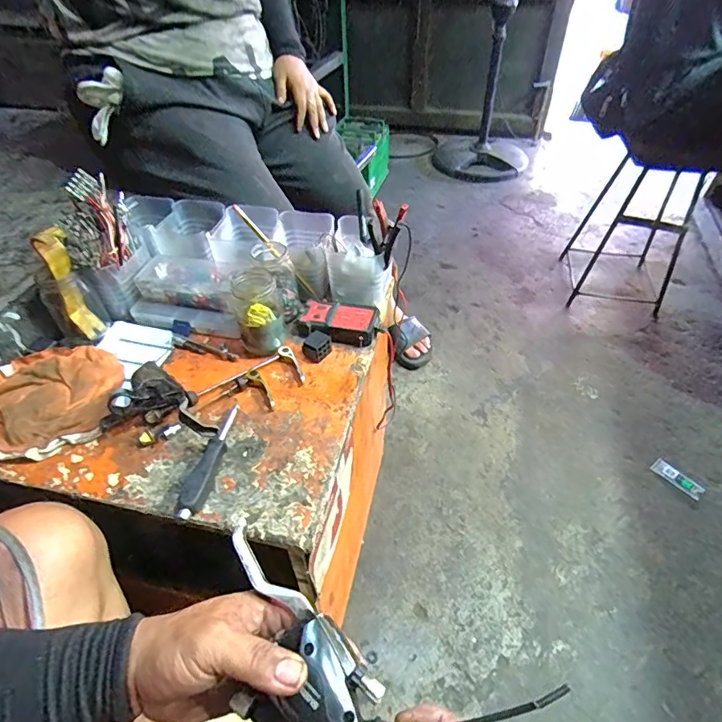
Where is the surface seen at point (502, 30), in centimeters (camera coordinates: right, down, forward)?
(53.1, -124.3, 179.6)

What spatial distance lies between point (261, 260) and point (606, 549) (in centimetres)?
84.1

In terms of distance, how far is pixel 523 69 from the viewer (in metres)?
2.00

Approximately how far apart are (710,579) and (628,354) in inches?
23.60

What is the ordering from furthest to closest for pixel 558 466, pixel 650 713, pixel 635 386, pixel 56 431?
pixel 635 386, pixel 558 466, pixel 650 713, pixel 56 431

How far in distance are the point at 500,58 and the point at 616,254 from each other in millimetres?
949

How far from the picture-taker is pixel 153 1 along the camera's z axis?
2.284 ft

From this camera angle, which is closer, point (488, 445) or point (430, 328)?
point (488, 445)

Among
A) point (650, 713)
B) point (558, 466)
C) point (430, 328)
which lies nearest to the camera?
point (650, 713)

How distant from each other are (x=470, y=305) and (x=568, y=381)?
1.225ft

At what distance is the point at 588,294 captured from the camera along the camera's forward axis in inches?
57.93

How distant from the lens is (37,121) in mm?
1087

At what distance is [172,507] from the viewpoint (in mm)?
493

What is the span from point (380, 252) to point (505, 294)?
3.136 ft

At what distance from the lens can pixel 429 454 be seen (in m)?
1.09

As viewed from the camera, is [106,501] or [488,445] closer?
[106,501]

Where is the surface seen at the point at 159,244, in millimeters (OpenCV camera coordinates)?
(-302, -174, 715)

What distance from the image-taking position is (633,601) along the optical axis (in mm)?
861

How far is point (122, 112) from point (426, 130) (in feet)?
6.05

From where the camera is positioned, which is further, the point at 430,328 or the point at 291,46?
the point at 430,328

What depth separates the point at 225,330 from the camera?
674 mm

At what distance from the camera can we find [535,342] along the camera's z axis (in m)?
1.34

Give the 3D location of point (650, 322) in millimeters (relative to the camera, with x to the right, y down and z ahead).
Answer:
(847, -114, 1397)
